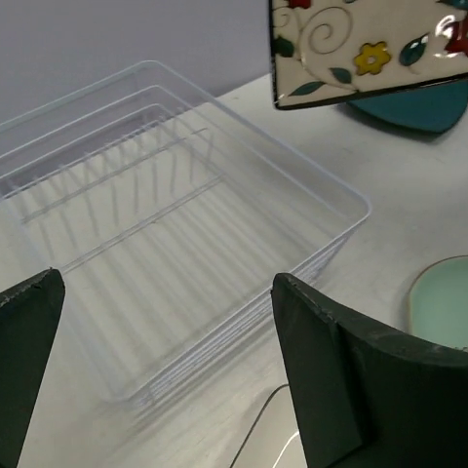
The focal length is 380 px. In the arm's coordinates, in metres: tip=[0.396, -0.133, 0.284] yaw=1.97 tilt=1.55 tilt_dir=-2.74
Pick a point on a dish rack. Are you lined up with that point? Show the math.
Dish rack: pixel (168, 209)
Where the gripper would land if lowered straight down: (185, 431)
Offset right in the picture ≈ -0.022 m
Offset up in the picture ≈ 0.280 m
Picture right, in the arm's axes = (cos(yaw), sin(yaw)) = (cos(1.97), sin(1.97)) = (-0.389, 0.921)
Picture up, in the arm's axes = (-sin(yaw), cos(yaw)) = (-0.921, -0.389)
Move = offset right × picture right + offset up × picture up = -0.022 × (-0.389, 0.921) + 0.280 × (-0.921, -0.389) = (-0.249, -0.129) m
Target = tip + move = (0.396, -0.133) + (-0.249, -0.129) = (0.147, -0.262) m
Distance to move = √((-0.249)² + (-0.129)²) = 0.280 m
Lined up (within 0.02 m)? 0.280 ≥ 0.02, so no
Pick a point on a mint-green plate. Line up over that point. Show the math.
Mint-green plate: pixel (453, 294)
Where the gripper would land if lowered straight down: (185, 431)
Offset right in the picture ≈ 0.307 m
Offset up in the picture ≈ 0.138 m
Picture right, in the arm's axes = (cos(yaw), sin(yaw)) = (cos(1.97), sin(1.97)) = (-0.389, 0.921)
Picture up, in the arm's axes = (-sin(yaw), cos(yaw)) = (-0.921, -0.389)
Move = offset right × picture right + offset up × picture up = 0.307 × (-0.389, 0.921) + 0.138 × (-0.921, -0.389) = (-0.247, 0.229) m
Target = tip + move = (0.396, -0.133) + (-0.247, 0.229) = (0.149, 0.096) m
Distance to move = √((-0.247)² + 0.229²) = 0.337 m
Lined up already (within 0.02 m)? 0.337 ≥ 0.02, so no
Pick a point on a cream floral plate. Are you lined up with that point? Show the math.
Cream floral plate: pixel (338, 51)
Where the gripper would land if lowered straight down: (185, 431)
Offset right in the picture ≈ 0.167 m
Offset up in the picture ≈ 0.319 m
Picture right, in the arm's axes = (cos(yaw), sin(yaw)) = (cos(1.97), sin(1.97)) = (-0.389, 0.921)
Picture up, in the arm's axes = (-sin(yaw), cos(yaw)) = (-0.921, -0.389)
Move = offset right × picture right + offset up × picture up = 0.167 × (-0.389, 0.921) + 0.319 × (-0.921, -0.389) = (-0.359, 0.030) m
Target = tip + move = (0.396, -0.133) + (-0.359, 0.030) = (0.037, -0.103) m
Distance to move = √((-0.359)² + 0.030²) = 0.360 m
Lined up (within 0.02 m)? 0.360 ≥ 0.02, so no
